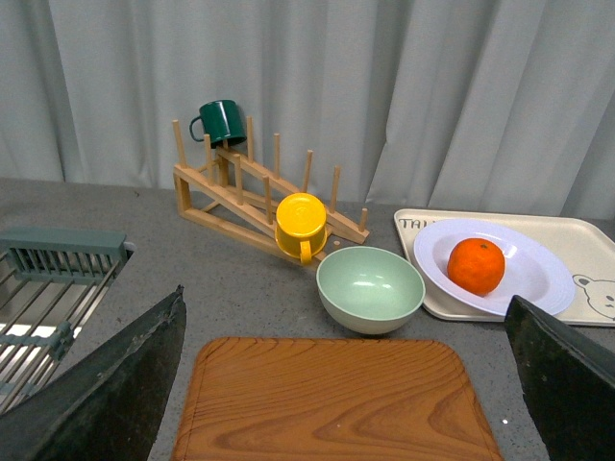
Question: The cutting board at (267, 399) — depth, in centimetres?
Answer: 38.8 centimeters

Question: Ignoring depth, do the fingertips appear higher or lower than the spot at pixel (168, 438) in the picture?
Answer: higher

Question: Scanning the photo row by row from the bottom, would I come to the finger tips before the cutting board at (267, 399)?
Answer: no

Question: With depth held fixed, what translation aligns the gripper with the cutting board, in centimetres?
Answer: left: 5.0 centimeters; down: 27.1 centimeters

